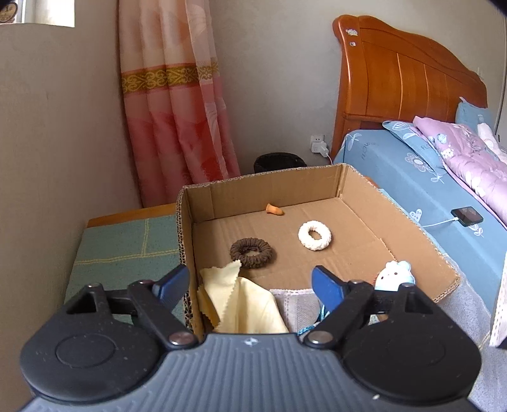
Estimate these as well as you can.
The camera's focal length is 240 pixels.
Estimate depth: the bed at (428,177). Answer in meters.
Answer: 0.695 m
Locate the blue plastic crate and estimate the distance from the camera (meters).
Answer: The camera can't see the blue plastic crate from here.
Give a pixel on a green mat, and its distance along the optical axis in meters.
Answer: (124,250), 0.296 m
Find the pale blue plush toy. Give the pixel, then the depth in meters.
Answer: (396,276), 0.195 m
